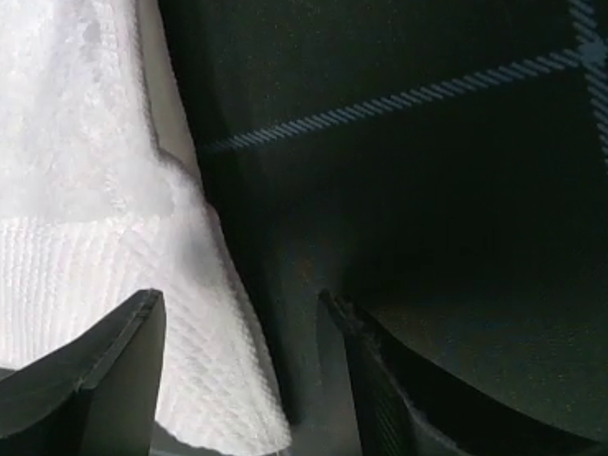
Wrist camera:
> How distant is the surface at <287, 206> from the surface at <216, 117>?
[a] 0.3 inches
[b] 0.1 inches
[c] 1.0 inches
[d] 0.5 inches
[c]
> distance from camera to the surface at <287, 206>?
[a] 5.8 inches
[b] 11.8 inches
[a]
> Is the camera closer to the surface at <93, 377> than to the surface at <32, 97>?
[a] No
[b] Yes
[b]
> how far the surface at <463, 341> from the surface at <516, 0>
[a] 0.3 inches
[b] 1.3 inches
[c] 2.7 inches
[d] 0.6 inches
[c]
